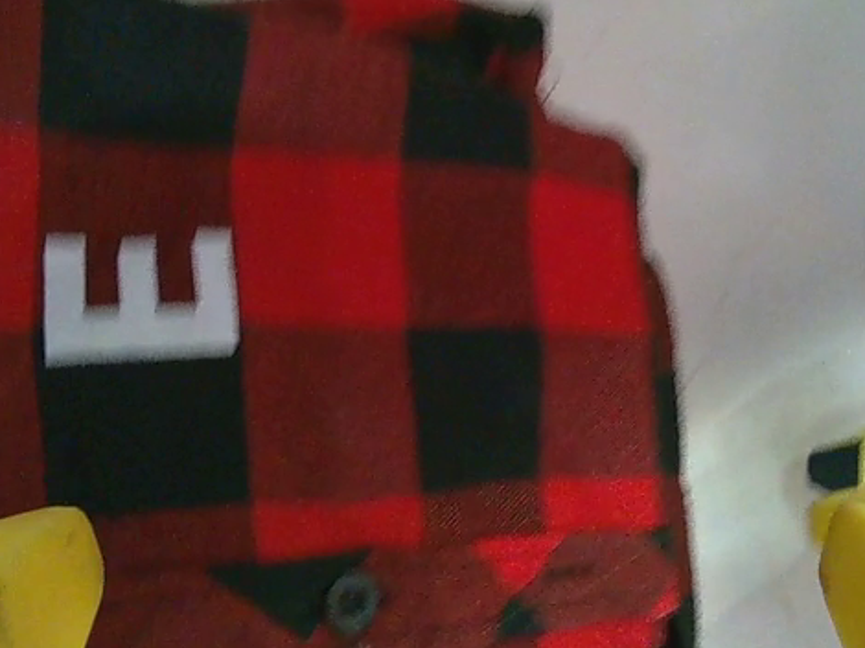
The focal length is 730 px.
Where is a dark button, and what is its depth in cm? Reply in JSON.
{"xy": [354, 599], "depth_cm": 15.7}
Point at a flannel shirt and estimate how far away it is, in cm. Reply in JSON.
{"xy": [267, 284], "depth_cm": 15.9}
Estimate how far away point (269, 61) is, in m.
0.163
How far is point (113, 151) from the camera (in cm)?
15.0
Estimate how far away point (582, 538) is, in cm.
18.9
